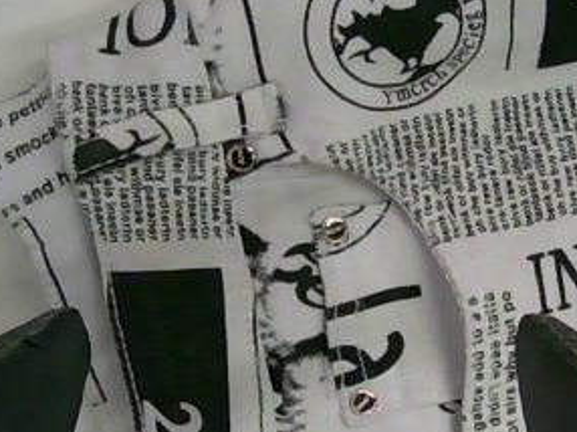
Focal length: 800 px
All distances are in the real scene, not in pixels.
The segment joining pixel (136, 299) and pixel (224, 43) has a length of 7.3cm.
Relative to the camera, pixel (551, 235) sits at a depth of 23.3cm.
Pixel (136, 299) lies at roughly 21.7cm from the camera.
